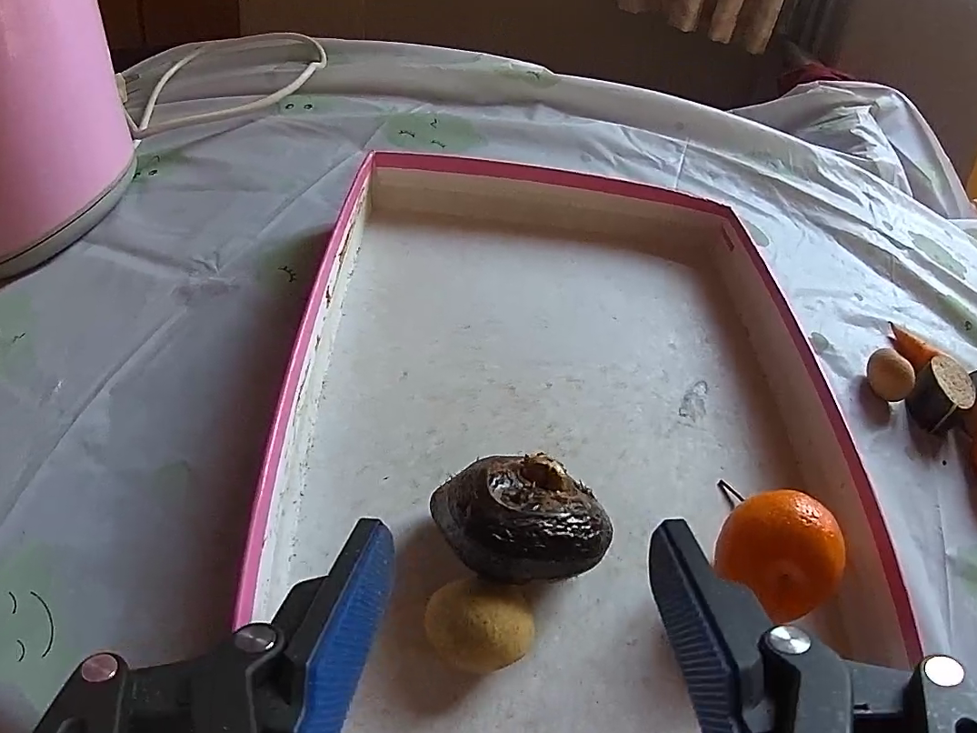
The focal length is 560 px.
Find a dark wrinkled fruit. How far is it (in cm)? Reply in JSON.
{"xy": [514, 518], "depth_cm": 13.1}
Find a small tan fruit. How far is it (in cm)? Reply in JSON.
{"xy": [479, 626], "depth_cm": 12.4}
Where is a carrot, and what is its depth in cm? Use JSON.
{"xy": [919, 350], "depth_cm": 26.7}
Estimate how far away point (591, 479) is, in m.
0.184
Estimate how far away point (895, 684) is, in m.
0.064
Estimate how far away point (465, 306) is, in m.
0.227
